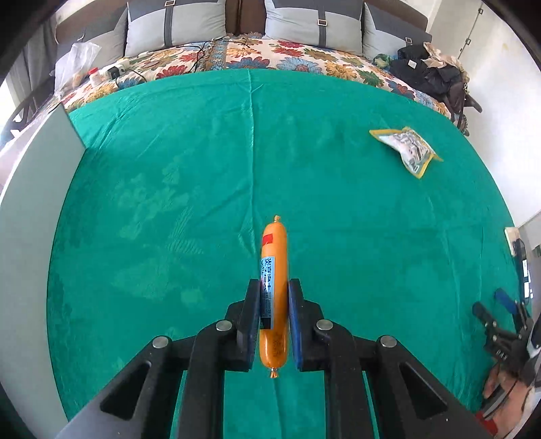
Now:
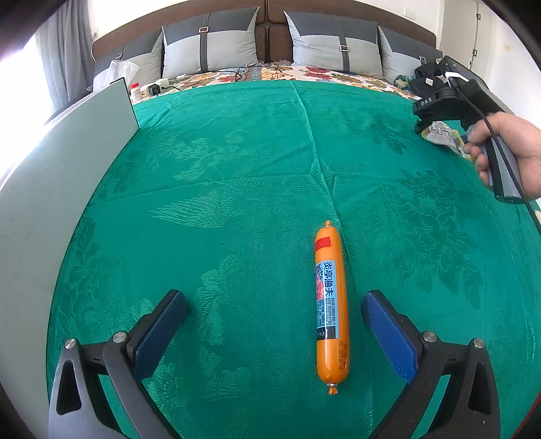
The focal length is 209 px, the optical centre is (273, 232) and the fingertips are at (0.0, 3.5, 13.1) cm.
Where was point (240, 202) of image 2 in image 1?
[174, 272]
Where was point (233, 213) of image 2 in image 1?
[169, 285]
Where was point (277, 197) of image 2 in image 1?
[207, 266]
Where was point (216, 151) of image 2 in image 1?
[153, 197]
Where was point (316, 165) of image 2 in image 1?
[249, 218]
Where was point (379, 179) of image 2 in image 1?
[317, 232]
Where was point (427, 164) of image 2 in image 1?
[382, 198]
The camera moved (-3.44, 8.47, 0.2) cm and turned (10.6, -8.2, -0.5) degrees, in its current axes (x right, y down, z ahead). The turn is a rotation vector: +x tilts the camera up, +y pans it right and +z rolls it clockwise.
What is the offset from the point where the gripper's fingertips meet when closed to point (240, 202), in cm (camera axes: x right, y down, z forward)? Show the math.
In image 1: (174, 272)
Lens distortion: small
Corrected for the turn = (174, 272) rotated by (-10.6, 8.2, 0.5) degrees = (204, 310)
Parallax in y = 310 − 202 = 108 px
Pixels from centre = 310 − 232 = 78 px
Depth = (focal length × move down − pixels from centre × move ahead) / parallax = (209 × 8.47 − 78 × 0.2) / 108 = (1770.23 − 15.6) / 108 = 1754.63 / 108 = 16.2 cm
Right of the camera = (x − centre x) × depth / focal length = (240 − 273) × 16.2 / 209 = -2.6 cm
Down from the camera = (y − centre y) × depth / focal length = (202 − 232) × 16.2 / 209 = -2.3 cm
Offset = (right, down, depth) − fingertips = (-2.6, -2.3, 16.2) − (0.0, 3.5, 13.1) = (-2.6, -5.8, 3.1) cm
Between the fingers? no
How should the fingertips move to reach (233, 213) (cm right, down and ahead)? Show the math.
In image 1: (169, 285)
Lens distortion: large, but it mostly cancels out here
Corrected for the turn = (169, 285) rotated by (-10.6, 8.2, 0.5) degrees = (198, 323)
Parallax in y = 323 − 213 = 110 px
Pixels from centre = 323 − 232 = 91 px
Depth = (focal length × move down − pixels from centre × move ahead) / parallax = (209 × 8.47 − 91 × 0.2) / 110 = (1770.23 − 18.2) / 110 = 1752.03 / 110 = 15.9 cm
Right of the camera = (x − centre x) × depth / focal length = (233 − 273) × 15.9 / 209 = -3.0 cm
Down from the camera = (y − centre y) × depth / focal length = (213 − 232) × 15.9 / 209 = -1.4 cm
Offset = (right, down, depth) − fingertips = (-3.0, -1.4, 15.9) − (0.0, 3.5, 13.1) = (-3.0, -4.9, 2.8) cm
Between the fingers? no
